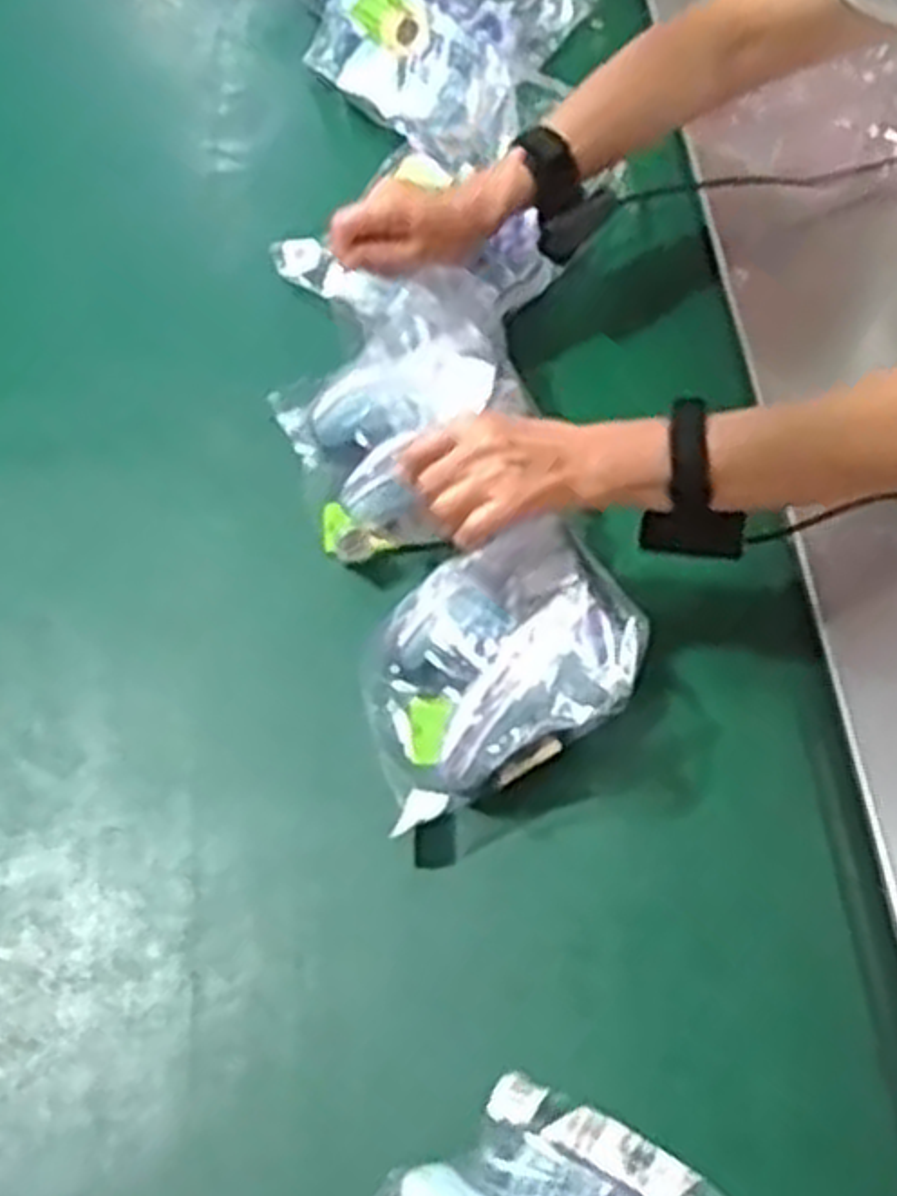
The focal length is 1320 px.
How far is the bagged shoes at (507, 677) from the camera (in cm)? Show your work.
Edge pixels: (387, 775), (640, 610)
Actual size ≈ 19.9 cm
Size in pixels = sqrt((640 - 387)^2 + (775 - 610)^2) = 302 px
Distance = focal length * actual size / size in pixels = 1320 * 19.9 / 302 = 87.0 cm
